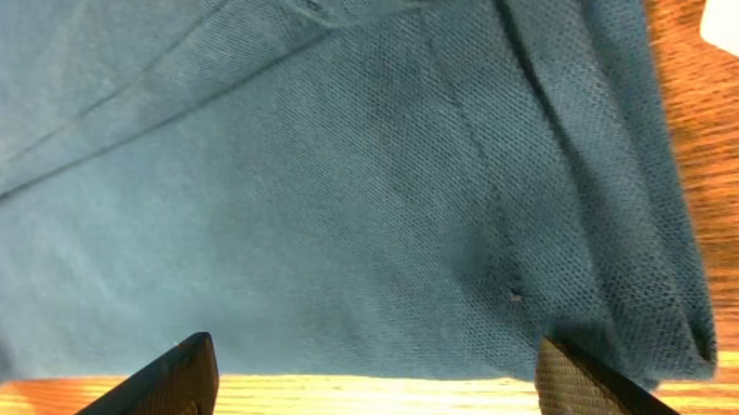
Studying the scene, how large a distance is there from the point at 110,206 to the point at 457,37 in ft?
0.572

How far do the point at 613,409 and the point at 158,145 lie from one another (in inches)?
6.47

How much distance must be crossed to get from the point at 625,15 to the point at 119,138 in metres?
0.173

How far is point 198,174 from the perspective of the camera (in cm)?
16.8

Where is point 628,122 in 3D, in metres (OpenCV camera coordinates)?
(0.050, -0.017, 0.091)

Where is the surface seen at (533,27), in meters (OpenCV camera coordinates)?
(0.032, -0.035, 0.091)

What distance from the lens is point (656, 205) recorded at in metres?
0.092

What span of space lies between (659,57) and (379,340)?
0.344ft

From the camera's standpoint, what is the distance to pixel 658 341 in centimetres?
9.8

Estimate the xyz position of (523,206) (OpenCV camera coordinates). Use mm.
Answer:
(34, 0, 106)

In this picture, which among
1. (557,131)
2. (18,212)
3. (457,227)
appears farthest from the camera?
(18,212)

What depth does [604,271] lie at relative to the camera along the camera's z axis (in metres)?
0.100

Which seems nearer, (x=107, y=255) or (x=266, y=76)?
(x=266, y=76)

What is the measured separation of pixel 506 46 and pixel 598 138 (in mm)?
26

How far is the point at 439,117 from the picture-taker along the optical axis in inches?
4.30

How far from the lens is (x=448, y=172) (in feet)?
0.372

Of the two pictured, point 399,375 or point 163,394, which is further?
point 399,375

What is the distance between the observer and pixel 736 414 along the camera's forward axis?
105 mm

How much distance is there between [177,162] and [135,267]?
0.227 feet

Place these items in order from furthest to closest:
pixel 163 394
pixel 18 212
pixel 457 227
pixel 18 212
pixel 457 227
pixel 163 394

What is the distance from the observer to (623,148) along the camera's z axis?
0.090 meters

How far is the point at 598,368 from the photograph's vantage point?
0.077 meters

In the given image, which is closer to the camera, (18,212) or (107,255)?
(107,255)
